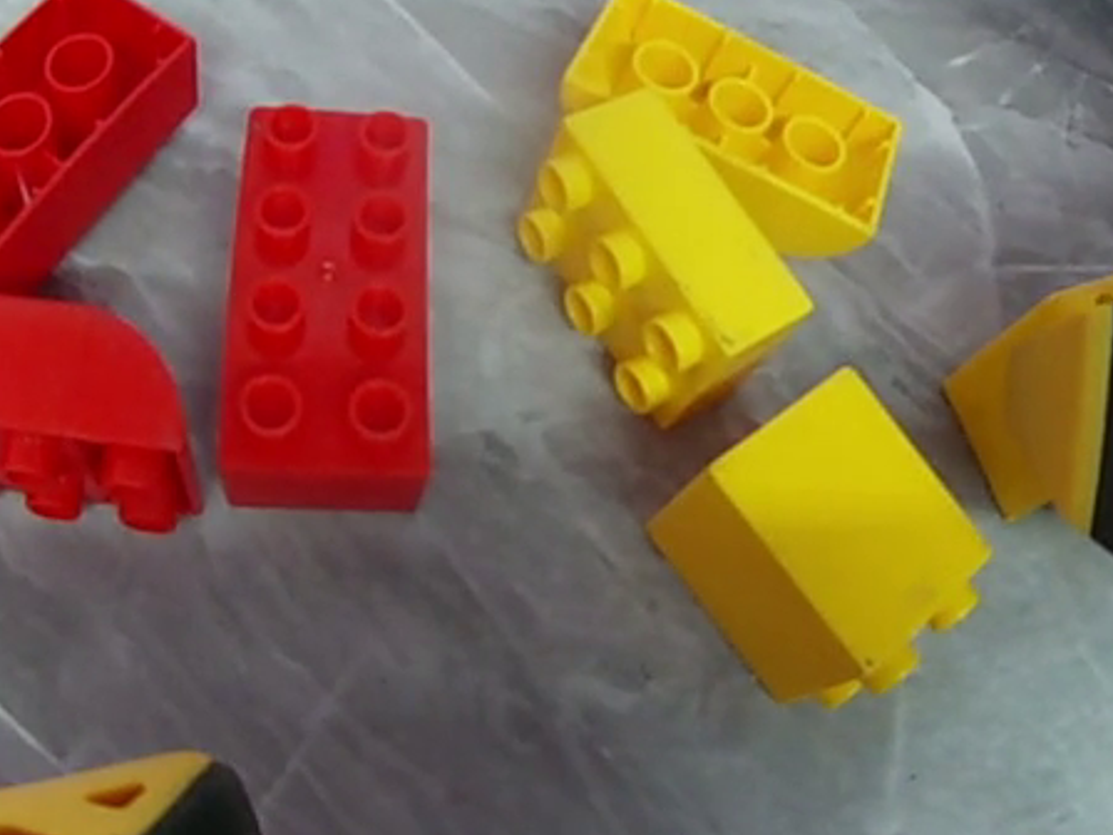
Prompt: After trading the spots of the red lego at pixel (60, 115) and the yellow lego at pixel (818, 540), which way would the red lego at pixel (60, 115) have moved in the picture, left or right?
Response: right

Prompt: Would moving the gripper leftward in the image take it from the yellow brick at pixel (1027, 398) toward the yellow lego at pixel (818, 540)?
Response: yes

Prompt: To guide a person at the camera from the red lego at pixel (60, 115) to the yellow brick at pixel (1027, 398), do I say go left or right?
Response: right

